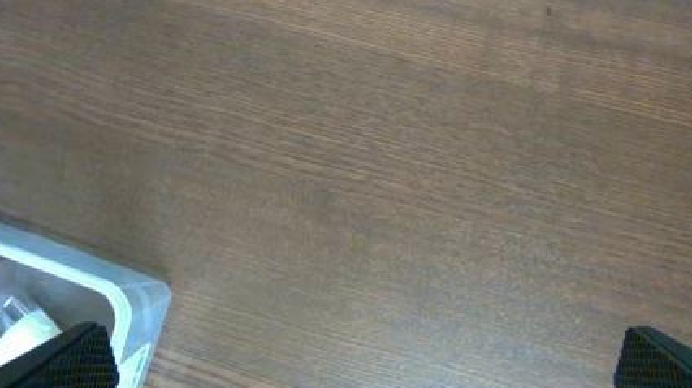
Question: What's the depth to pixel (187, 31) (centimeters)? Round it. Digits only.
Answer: 39

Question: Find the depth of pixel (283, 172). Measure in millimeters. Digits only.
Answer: 377

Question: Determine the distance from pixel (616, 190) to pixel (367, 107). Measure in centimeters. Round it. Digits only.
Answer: 19

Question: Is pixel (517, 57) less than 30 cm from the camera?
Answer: No

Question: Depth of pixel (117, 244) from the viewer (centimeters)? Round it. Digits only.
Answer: 38

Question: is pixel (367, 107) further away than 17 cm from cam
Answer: Yes

